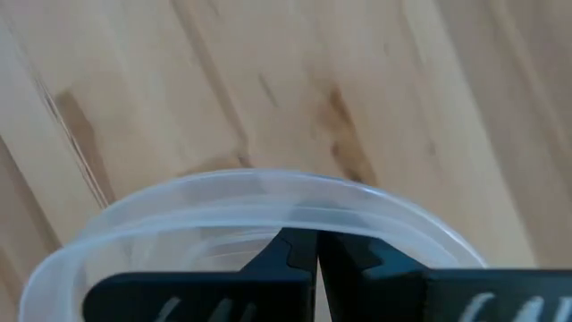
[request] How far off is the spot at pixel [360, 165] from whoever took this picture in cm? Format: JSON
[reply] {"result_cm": 12.1}
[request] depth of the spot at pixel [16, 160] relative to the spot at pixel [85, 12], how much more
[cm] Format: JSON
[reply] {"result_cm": 2.5}
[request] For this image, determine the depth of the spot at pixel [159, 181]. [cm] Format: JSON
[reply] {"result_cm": 14.1}
